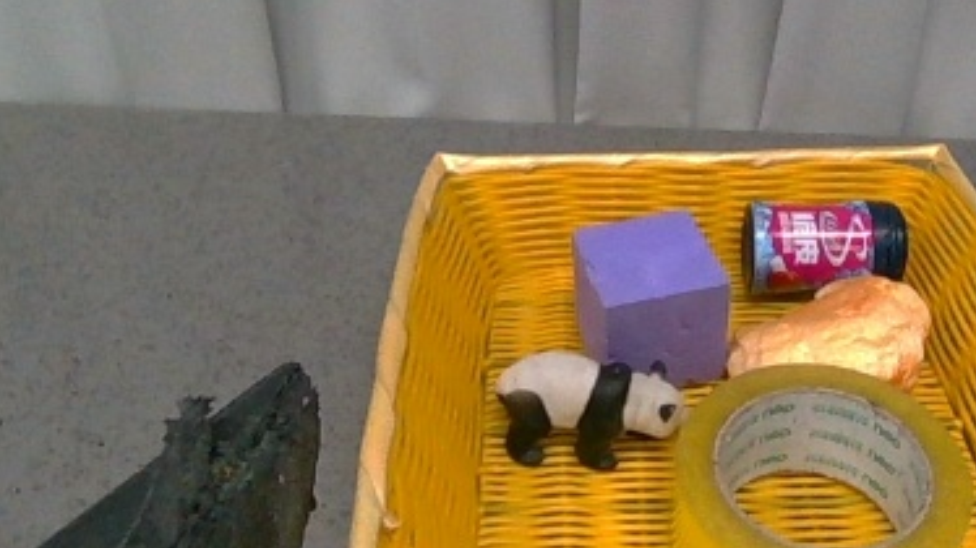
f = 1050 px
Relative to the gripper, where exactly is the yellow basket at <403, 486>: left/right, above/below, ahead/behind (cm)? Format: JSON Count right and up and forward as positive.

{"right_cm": -9.5, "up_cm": -19.9, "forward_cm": 19.0}

